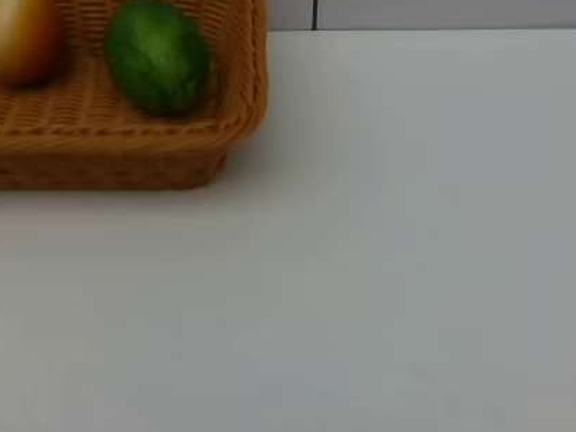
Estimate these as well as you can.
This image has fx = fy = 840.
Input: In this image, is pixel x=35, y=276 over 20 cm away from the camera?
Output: Yes.
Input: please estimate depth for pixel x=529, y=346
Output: That's 46.4 cm.
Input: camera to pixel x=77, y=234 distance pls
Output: Roughly 51.9 cm.
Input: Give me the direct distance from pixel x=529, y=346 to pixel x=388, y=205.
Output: Approximately 13.1 cm.
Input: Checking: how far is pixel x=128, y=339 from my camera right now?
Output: Close to 46.0 cm.
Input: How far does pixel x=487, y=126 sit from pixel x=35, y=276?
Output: They're about 33.0 cm apart.
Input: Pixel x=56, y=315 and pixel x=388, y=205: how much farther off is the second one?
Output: It's 7.5 cm farther away.
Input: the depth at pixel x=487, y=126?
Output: The camera is 61.0 cm from pixel x=487, y=126.
